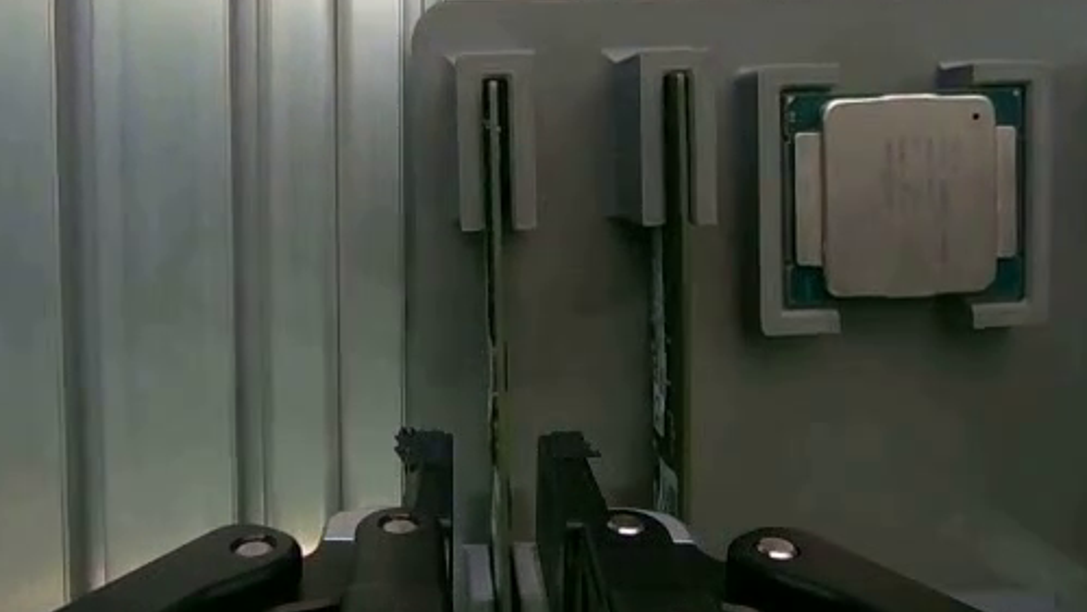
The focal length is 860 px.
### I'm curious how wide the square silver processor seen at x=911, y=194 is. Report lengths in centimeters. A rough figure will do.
4 centimeters or so.

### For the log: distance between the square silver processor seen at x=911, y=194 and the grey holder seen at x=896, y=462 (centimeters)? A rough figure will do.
I get 6 centimeters.

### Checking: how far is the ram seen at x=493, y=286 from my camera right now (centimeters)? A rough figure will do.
Looks like 18 centimeters.

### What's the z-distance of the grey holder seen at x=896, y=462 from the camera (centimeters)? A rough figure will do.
20 centimeters, roughly.

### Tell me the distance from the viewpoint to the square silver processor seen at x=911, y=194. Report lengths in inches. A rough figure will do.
Roughly 7 inches from the viewpoint.

